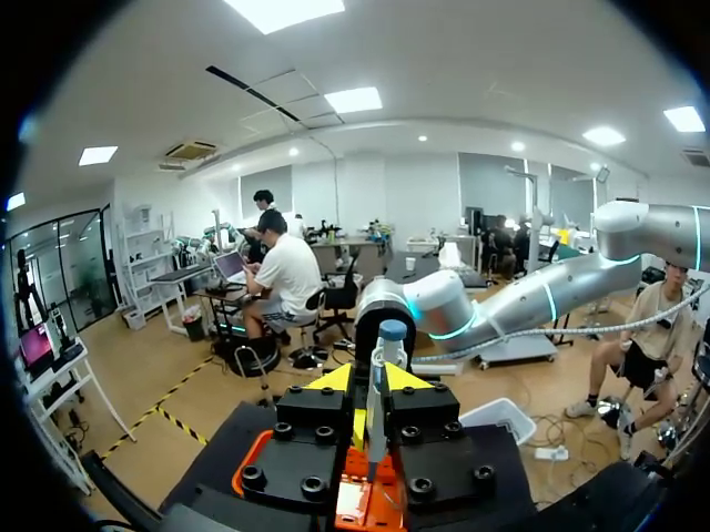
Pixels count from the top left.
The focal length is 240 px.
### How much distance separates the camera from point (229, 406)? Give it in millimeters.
1335 mm

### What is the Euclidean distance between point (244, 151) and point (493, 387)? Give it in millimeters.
4607 mm

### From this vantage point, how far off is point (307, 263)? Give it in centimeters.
171.8 cm

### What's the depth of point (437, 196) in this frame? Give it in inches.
180.5 in

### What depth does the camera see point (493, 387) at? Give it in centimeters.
141.7 cm

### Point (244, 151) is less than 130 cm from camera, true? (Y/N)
N

